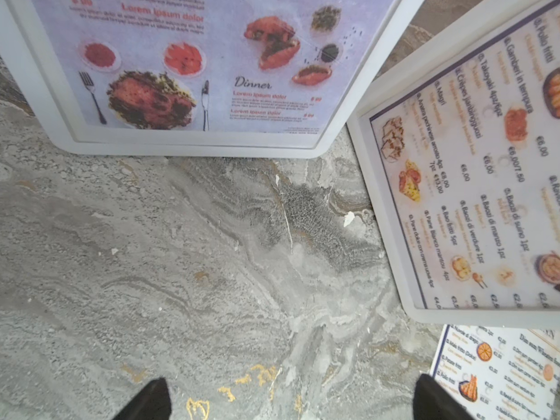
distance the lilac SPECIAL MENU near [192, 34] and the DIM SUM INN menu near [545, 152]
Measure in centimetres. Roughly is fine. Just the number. 17
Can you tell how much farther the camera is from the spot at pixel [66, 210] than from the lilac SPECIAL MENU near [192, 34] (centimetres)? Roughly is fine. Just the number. 5
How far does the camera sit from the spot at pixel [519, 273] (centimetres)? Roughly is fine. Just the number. 16
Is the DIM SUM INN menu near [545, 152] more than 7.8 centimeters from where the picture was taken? Yes
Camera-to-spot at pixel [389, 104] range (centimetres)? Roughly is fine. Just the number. 21
